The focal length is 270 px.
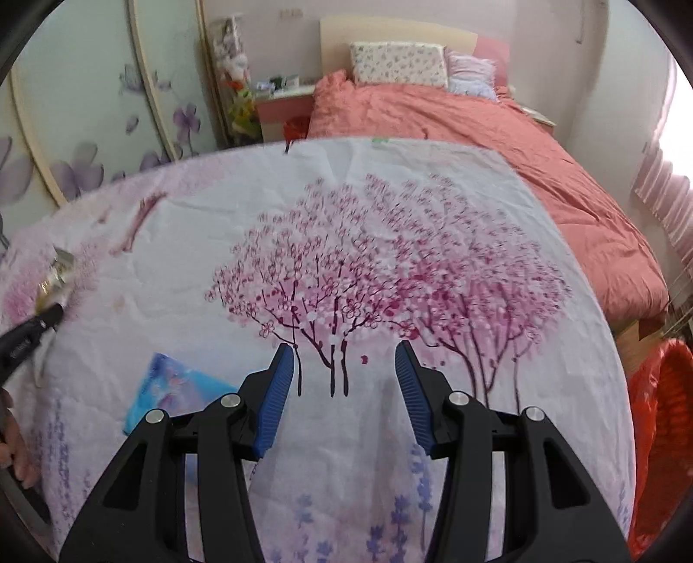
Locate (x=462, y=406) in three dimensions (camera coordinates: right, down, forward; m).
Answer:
(0.035, 0.038, 0.070)

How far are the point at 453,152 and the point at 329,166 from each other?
0.487ft

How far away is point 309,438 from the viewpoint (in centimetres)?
10.7

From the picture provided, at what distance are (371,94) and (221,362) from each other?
1.57 metres

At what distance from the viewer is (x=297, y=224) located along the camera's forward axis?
0.632 ft

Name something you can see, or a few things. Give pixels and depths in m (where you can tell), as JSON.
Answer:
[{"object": "orange duvet", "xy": [476, 130], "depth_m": 0.990}, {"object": "blue tissue pack", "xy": [173, 394]}, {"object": "floral sheet", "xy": [390, 216], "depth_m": 0.195}, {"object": "red trash basket", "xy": [666, 433]}]

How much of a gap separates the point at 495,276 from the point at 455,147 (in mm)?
199

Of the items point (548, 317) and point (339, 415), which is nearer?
point (339, 415)

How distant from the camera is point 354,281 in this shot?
16.0 cm

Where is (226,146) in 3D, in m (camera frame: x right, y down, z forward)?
(-1.032, -1.179, 1.921)

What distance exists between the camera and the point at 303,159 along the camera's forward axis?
25.5 cm

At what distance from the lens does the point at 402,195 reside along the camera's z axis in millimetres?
211

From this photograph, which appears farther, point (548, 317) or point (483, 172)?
point (483, 172)

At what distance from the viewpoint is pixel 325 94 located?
123.4cm

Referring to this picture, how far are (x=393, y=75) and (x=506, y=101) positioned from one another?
0.90 m

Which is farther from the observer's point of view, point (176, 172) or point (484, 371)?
point (176, 172)

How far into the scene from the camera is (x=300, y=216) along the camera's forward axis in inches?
7.79

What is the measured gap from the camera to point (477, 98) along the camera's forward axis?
4.424ft
